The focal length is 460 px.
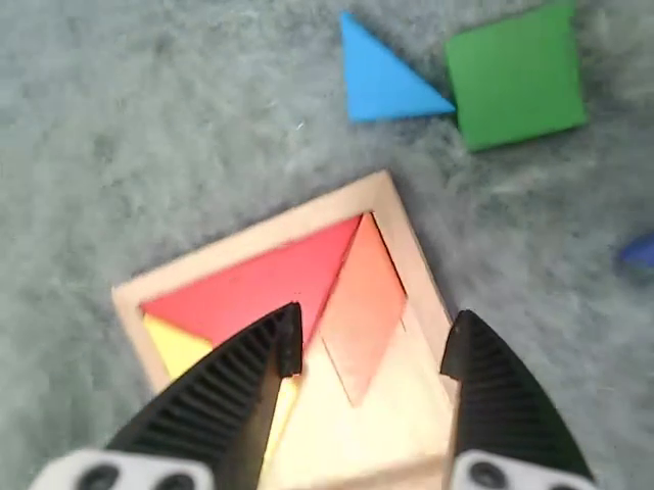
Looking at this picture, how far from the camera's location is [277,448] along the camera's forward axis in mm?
189

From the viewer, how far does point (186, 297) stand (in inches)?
7.05

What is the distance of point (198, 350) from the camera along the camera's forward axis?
0.184m

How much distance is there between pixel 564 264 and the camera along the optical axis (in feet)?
0.505

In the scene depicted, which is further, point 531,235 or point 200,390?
point 531,235

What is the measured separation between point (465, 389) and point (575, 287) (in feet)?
0.273

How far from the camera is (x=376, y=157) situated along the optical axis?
0.523 feet

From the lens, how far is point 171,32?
16.5 centimetres

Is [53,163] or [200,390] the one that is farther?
[53,163]

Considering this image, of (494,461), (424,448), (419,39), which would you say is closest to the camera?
(494,461)

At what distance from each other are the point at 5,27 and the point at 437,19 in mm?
165

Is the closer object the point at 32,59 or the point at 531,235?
the point at 531,235

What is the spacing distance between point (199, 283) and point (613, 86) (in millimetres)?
155

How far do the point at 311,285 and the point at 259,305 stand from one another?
0.023 m

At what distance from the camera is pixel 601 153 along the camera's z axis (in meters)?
0.145

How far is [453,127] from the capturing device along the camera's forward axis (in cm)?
15.2

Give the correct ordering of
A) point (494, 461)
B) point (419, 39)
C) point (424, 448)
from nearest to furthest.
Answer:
point (494, 461), point (419, 39), point (424, 448)

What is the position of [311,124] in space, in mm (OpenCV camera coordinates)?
(-9, -43, 162)

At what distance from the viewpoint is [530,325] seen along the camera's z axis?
160mm

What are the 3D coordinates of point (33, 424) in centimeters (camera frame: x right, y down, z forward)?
(-14.1, 8.3, 21.4)

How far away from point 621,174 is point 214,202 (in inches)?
5.48

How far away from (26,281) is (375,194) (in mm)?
157

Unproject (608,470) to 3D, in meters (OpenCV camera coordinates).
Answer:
(0.098, 0.081, 0.165)
